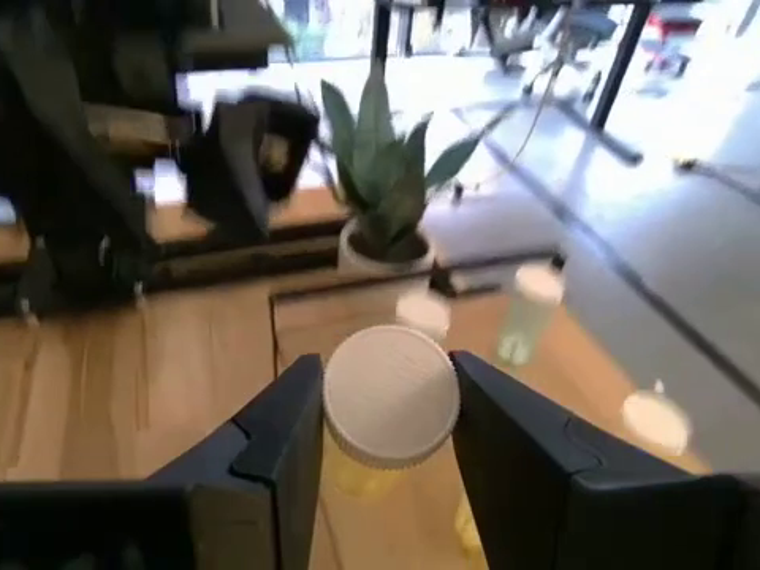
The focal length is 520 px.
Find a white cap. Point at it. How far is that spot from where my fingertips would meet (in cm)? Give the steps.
Where the fingertips would meet: pixel (392, 372), depth ≈ 10.9 cm
White cap: pixel (390, 388), depth ≈ 9.6 cm
Ahead = object depth - fingertip depth = 9.6 - 10.9 = -1.3 cm
Right of the fingertips ≈ -0.2 cm
Down from the fingertips ≈ 0.1 cm
Total distance = √(ahead² + right² + down²) = √((-1.3)² + (-0.2)² + 0.1²) = 1.3 cm
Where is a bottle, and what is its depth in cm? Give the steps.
Pixel: (539, 293)
Edge pixels: (511, 303), (554, 315)
Apparent size = √((554 - 511)² + (315 - 303)²) = 45 px
True size ≈ 2.4 cm
Depth = focal length × true size / apparent size = 520 × 2.4 / 45 = 27.7 cm
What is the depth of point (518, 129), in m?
2.934
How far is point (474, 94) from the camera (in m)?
3.255
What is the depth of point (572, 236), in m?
2.150
